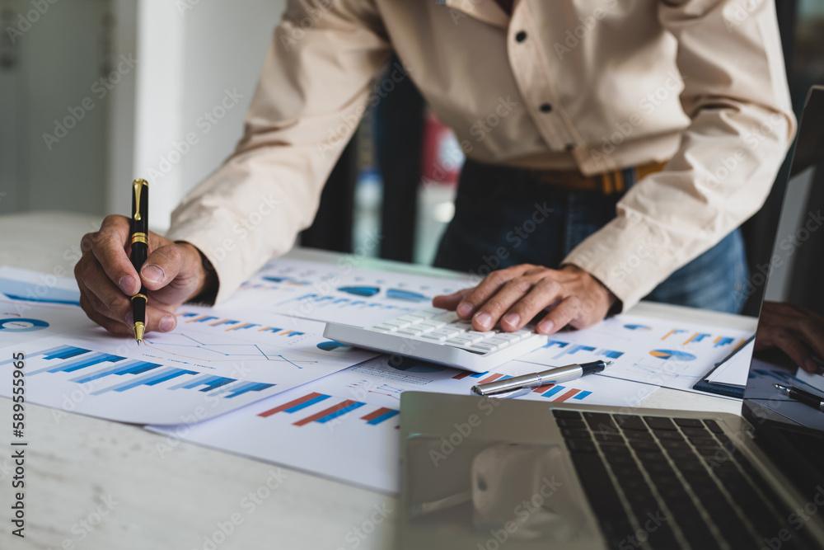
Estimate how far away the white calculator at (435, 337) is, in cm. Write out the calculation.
Opposite edges: (323, 334), (547, 338)
Actual size ≈ 23.9 cm
Size in the image = sqrt((547 - 323)^2 + (338 - 334)^2) = 224 px
Focal length ≈ 700 px
Distance = focal length * actual size / size in the image = 700 * 23.9 / 224 = 74.7 cm
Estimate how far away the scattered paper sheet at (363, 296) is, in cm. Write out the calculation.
Opposite edges: (223, 306), (473, 282)
Actual size ≈ 38.4 cm
Size in the image = sqrt((473 - 223)^2 + (306 - 282)^2) = 251 px
Distance = focal length * actual size / size in the image = 700 * 38.4 / 251 = 107.1 cm
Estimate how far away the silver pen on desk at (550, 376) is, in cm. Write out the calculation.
Opposite edges: (473, 393), (612, 363)
Actual size ≈ 13.4 cm
Size in the image = sqrt((612 - 473)^2 + (393 - 363)^2) = 142 px
Distance = focal length * actual size / size in the image = 700 * 13.4 / 142 = 66.1 cm
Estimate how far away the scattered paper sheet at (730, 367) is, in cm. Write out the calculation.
Opposite edges: (705, 379), (754, 339)
Actual size ≈ 7.1 cm
Size in the image = sqrt((754 - 705)^2 + (379 - 339)^2) = 63 px
Distance = focal length * actual size / size in the image = 700 * 7.1 / 63 = 78.9 cm
